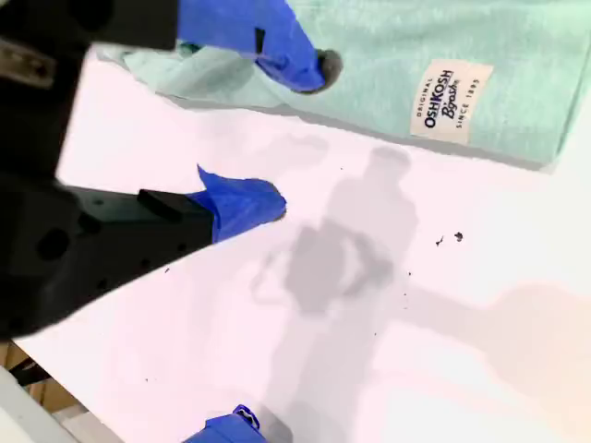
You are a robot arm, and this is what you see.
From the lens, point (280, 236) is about 0.205 meters away.
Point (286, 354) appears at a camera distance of 0.202 meters.
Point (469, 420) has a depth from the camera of 0.159 meters.
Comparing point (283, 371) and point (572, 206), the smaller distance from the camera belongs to point (572, 206).
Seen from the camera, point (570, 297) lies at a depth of 0.142 meters.
